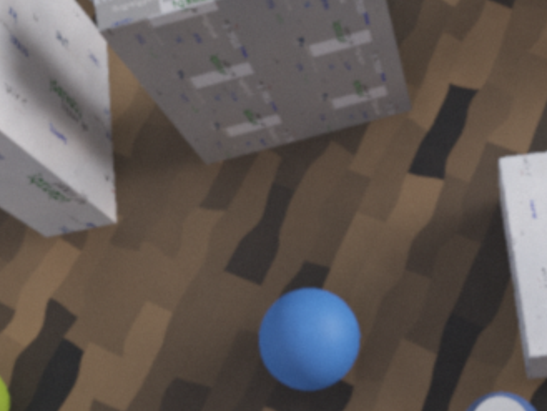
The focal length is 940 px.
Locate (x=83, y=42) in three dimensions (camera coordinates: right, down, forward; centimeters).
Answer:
(-14.4, -12.5, 73.6)

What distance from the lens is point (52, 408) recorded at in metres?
0.693

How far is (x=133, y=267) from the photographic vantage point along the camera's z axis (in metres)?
0.715

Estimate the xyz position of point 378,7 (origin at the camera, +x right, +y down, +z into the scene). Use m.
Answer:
(0.064, -0.120, 0.566)

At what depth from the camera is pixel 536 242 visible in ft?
1.861

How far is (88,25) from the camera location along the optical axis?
2.476ft

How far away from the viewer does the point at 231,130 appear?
26.90 inches

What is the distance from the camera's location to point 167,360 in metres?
0.684

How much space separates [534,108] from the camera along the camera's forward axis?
2.232 ft

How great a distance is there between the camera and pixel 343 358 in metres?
0.605

